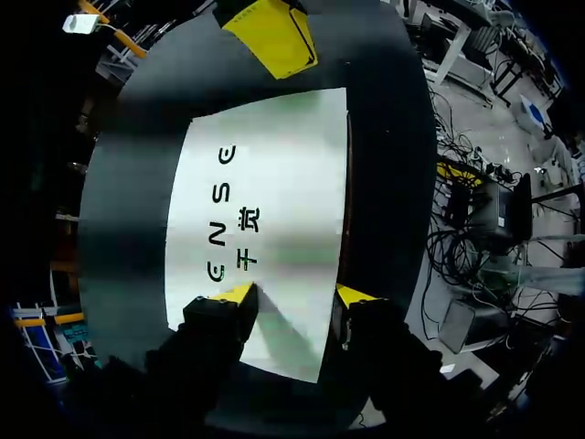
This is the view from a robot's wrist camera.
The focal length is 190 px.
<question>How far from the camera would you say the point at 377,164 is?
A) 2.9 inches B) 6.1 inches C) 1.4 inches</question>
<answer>B)</answer>
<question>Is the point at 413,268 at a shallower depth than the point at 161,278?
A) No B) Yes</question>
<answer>B)</answer>
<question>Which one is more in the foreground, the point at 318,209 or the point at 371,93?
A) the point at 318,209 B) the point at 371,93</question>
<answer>A)</answer>
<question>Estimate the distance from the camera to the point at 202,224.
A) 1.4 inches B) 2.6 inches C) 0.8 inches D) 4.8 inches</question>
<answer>D)</answer>
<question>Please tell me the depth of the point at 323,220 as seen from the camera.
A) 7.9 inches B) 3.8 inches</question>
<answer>B)</answer>
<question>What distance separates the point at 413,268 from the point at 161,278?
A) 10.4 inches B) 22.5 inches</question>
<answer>A)</answer>
